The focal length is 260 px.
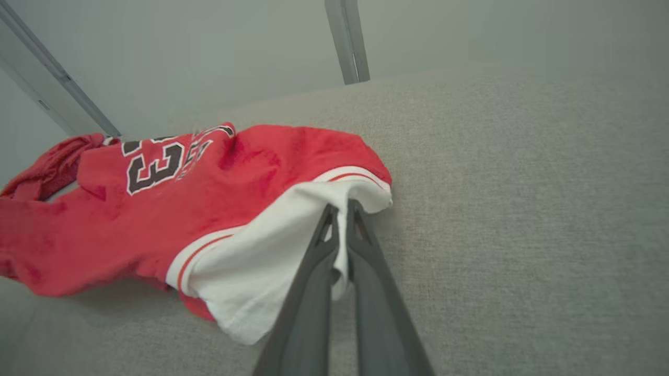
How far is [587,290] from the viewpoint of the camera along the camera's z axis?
12.8cm

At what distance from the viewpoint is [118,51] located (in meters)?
0.766

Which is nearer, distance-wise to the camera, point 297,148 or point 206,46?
point 297,148

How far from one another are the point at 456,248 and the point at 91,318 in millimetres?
296

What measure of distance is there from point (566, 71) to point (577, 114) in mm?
94

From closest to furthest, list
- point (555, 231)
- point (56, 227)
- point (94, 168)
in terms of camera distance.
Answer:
point (555, 231)
point (56, 227)
point (94, 168)

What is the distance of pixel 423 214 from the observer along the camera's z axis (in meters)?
0.183

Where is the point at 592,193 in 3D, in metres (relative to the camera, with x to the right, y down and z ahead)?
(0.170, 0.004, 0.162)

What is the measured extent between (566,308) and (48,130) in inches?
55.66

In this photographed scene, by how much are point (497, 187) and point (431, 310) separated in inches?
4.03

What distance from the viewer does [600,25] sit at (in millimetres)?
511

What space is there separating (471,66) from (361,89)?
0.149 metres

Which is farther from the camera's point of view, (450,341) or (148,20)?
(148,20)

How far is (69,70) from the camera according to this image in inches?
33.20

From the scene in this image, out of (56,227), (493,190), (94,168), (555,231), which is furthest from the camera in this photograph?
(94,168)

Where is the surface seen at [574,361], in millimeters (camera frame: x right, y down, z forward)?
(112, 81, 112)

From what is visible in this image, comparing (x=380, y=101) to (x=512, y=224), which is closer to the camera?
(x=512, y=224)

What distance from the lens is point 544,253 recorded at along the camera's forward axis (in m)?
0.146

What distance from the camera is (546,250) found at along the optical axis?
0.146 m

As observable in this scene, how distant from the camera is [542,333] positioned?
12.2 cm

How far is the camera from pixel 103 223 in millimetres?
239

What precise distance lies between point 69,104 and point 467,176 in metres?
1.369

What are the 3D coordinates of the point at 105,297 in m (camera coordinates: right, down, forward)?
(-0.200, 0.096, 0.218)
